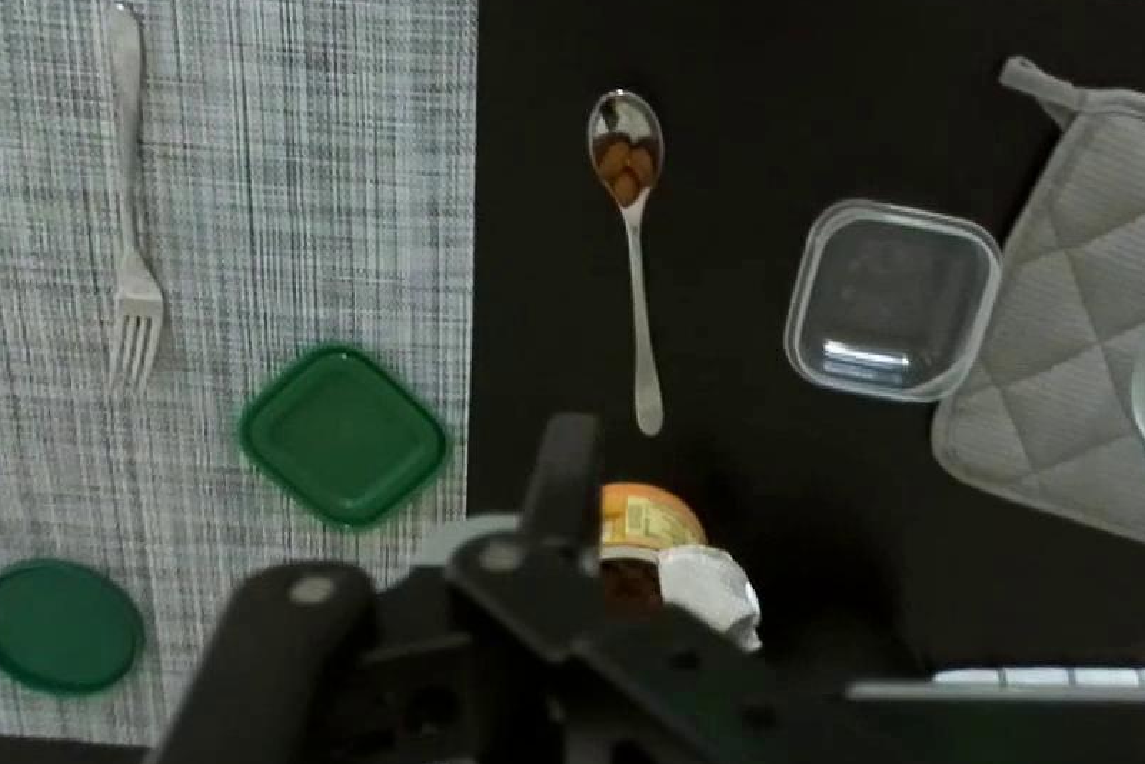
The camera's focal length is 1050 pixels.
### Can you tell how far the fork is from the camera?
50.4 cm

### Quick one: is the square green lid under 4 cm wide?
no

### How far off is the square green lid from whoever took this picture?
53.0 cm

